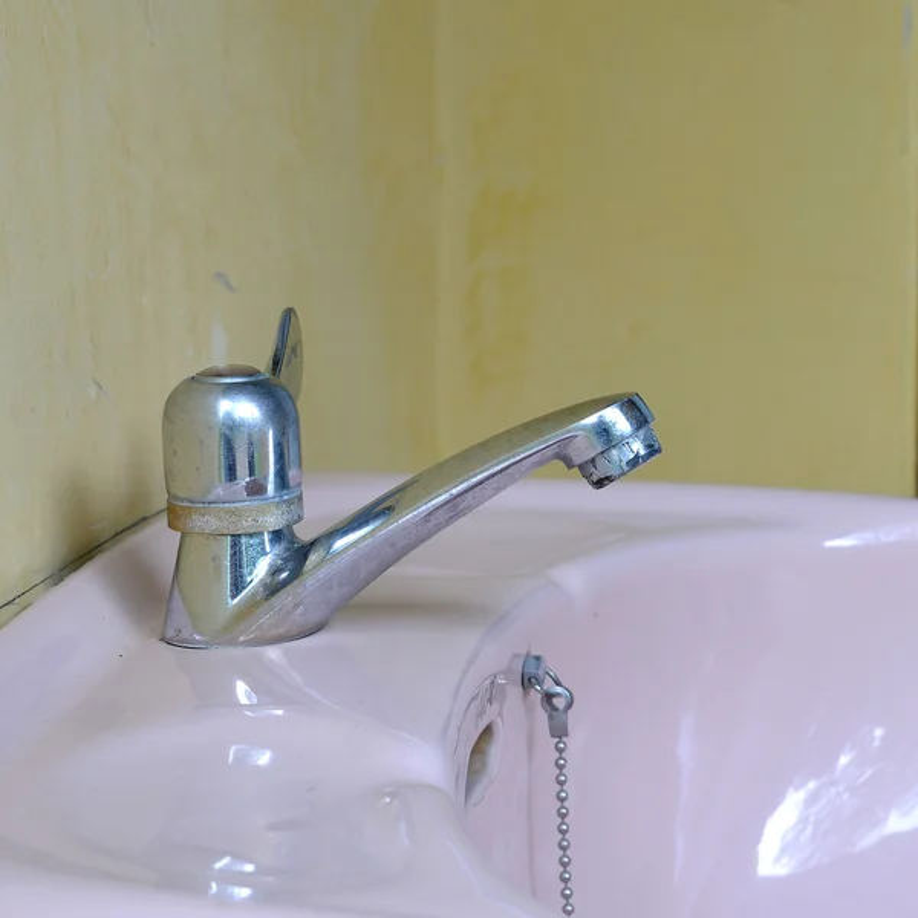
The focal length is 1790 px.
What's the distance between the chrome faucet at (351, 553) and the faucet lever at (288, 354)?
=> ~118 mm
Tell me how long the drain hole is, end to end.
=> ~27 mm
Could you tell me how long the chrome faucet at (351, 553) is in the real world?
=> ~141 mm
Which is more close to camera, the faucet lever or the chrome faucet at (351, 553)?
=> the chrome faucet
